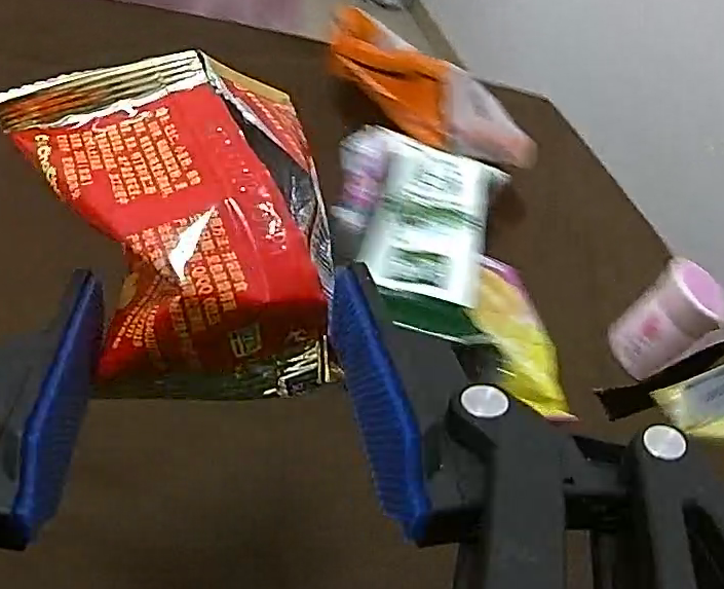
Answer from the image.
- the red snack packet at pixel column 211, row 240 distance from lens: 10.6cm.
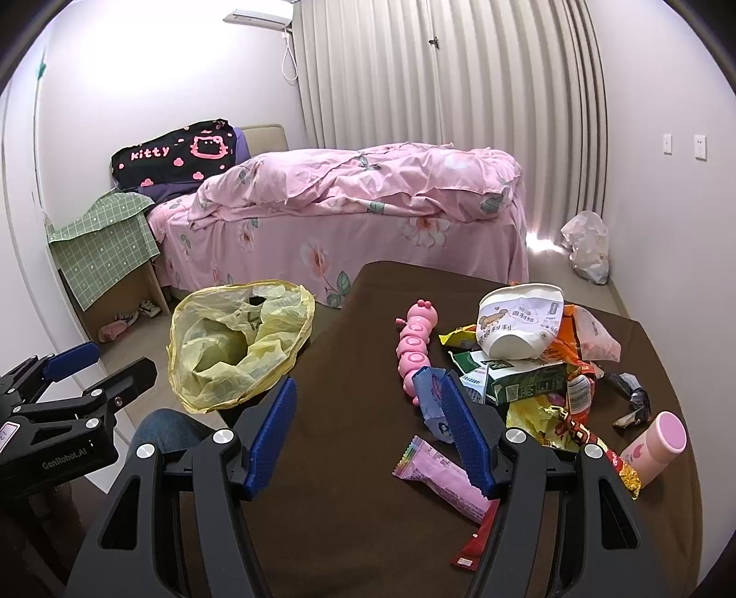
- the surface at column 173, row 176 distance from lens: 140.9cm.
